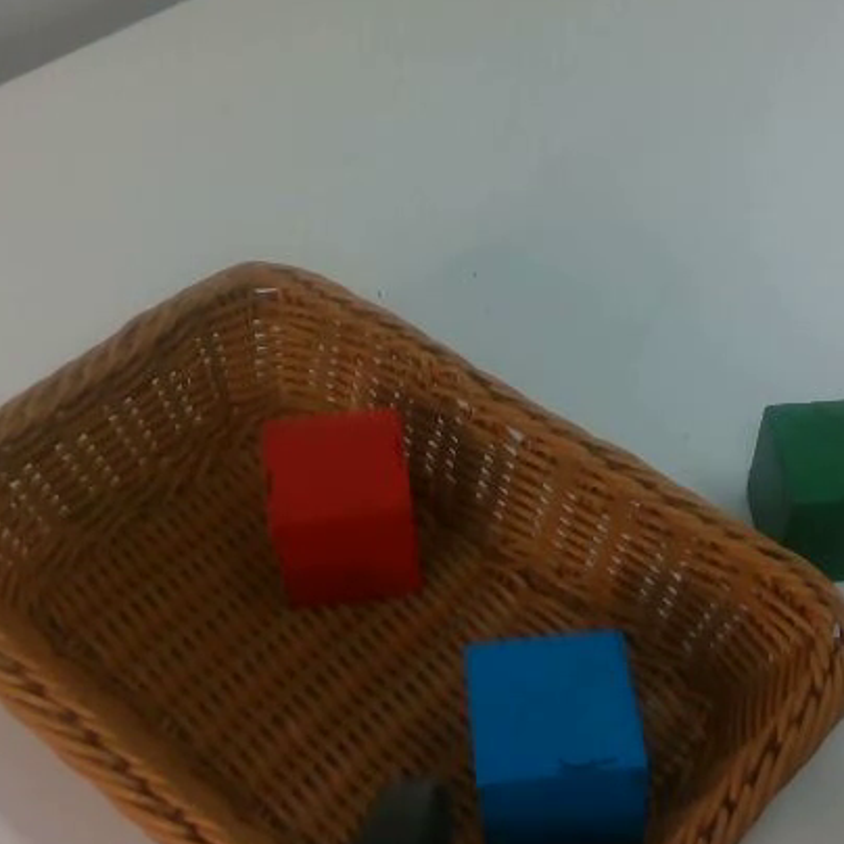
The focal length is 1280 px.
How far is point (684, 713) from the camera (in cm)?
44.4
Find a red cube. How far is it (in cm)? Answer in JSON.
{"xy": [341, 504], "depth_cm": 43.7}
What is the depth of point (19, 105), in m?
0.70
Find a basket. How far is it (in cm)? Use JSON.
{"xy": [59, 613], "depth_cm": 46.9}
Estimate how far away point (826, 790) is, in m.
0.43
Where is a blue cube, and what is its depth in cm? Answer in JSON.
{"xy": [556, 738], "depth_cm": 37.6}
